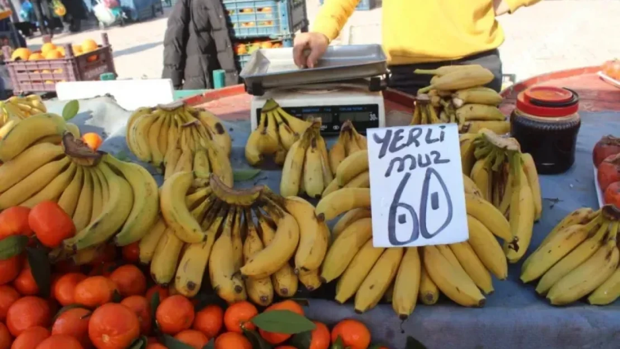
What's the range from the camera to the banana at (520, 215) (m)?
1.27 metres.
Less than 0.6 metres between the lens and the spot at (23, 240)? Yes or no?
No.
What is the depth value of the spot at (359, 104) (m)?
1.64 metres.
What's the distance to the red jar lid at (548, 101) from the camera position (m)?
1.43 metres.
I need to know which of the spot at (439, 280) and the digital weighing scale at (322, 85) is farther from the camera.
The digital weighing scale at (322, 85).
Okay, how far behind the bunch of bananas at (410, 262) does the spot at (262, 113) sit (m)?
0.46 metres.
